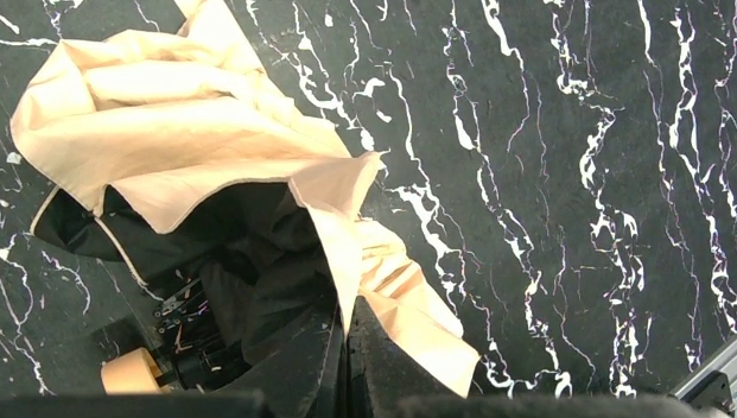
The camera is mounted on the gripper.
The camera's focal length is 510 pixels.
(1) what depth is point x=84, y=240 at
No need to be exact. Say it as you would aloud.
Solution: twenty-five centimetres
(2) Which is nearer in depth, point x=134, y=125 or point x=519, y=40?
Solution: point x=134, y=125
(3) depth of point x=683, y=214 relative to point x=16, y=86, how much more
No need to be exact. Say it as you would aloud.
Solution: twenty-three centimetres
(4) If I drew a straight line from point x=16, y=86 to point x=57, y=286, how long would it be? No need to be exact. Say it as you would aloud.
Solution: ten centimetres
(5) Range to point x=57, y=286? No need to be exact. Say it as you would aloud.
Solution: twenty-seven centimetres
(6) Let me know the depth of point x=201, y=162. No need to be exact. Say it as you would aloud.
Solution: twenty-five centimetres
